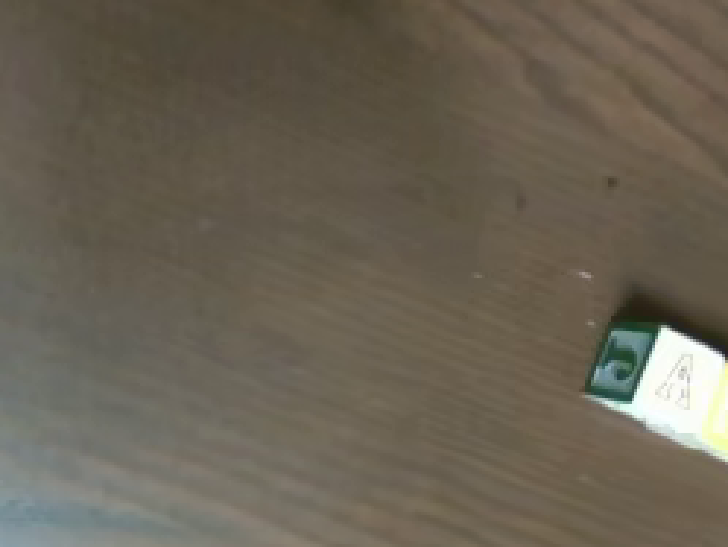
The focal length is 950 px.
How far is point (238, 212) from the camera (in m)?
0.313
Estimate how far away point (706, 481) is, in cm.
37.5
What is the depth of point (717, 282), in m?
0.366
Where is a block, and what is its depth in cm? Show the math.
Pixel: (653, 378)
Edges: (601, 348), (708, 402)
Size in pixels = sqrt((708 - 601)**2 + (402 - 348)**2) = 120 px
True size ~ 4.1 cm
Distance from the camera = focal length * true size / size in pixels = 950 * 4.1 / 120 = 32.5 cm
